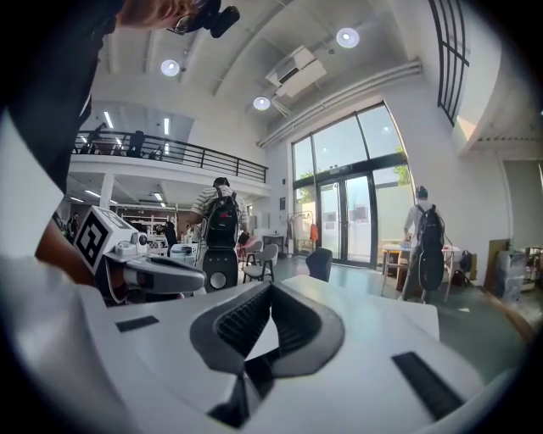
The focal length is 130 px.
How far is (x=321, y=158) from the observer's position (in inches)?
152.33

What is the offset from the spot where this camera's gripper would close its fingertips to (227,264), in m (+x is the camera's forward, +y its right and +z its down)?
(0.991, -0.409, 0.371)

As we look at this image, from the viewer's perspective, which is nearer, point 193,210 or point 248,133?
point 193,210

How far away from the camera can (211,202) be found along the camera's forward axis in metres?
1.098

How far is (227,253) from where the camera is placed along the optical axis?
1109 mm

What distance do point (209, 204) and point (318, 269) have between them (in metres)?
1.301

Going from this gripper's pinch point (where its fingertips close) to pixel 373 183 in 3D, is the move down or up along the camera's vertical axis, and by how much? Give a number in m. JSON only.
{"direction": "up", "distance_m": 0.916}

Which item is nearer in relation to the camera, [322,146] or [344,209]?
[344,209]

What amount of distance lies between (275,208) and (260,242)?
8.116 ft

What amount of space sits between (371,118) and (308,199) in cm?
319.9

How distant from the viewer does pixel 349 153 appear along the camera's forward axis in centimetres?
315.2

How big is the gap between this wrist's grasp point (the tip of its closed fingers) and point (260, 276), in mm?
1684

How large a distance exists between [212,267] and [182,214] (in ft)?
18.392

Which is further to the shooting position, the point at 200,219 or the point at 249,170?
the point at 249,170

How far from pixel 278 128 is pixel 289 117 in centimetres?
62.7

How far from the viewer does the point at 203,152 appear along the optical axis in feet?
12.007

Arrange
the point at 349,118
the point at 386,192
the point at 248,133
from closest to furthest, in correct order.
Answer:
the point at 386,192
the point at 349,118
the point at 248,133

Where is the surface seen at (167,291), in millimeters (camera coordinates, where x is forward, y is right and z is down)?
(117, -129, 90)

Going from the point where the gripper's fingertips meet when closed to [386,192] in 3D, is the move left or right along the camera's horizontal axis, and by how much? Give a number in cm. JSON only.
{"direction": "right", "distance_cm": 270.6}

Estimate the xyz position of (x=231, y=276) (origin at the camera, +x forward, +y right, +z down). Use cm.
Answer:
(107.8, -38.4, 53.9)

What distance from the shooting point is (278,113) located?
177.79 inches

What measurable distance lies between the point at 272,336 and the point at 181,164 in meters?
4.233

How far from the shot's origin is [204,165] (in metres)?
3.760

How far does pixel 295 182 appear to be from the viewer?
4583 mm

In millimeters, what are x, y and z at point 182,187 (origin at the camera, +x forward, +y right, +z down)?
(3657, -2985, -997)

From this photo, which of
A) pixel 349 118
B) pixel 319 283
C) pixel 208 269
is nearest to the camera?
pixel 319 283

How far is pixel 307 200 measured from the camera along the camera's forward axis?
4.242 meters
